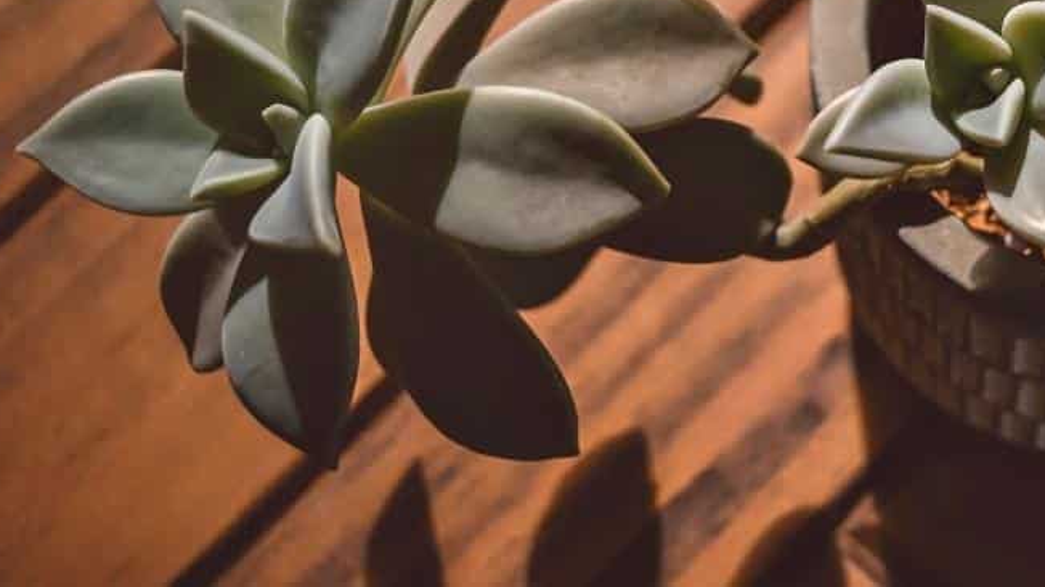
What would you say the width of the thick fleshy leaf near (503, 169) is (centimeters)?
2.3 centimeters

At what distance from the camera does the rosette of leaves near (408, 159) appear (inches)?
15.2 inches

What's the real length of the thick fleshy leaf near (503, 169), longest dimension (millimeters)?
48 millimeters

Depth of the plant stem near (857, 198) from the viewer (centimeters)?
42.5 centimeters

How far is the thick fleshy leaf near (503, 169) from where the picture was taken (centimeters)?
38.3 centimeters

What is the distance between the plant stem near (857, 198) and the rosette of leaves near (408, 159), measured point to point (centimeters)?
7.6 centimeters

